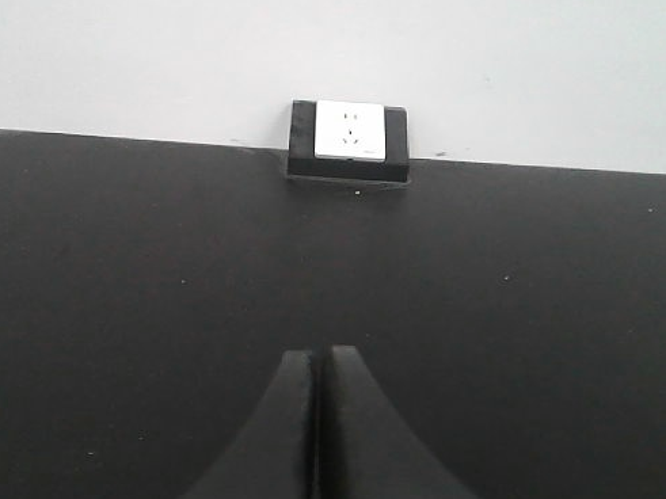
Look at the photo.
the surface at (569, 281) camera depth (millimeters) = 638
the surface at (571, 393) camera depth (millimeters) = 492
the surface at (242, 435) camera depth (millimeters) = 85
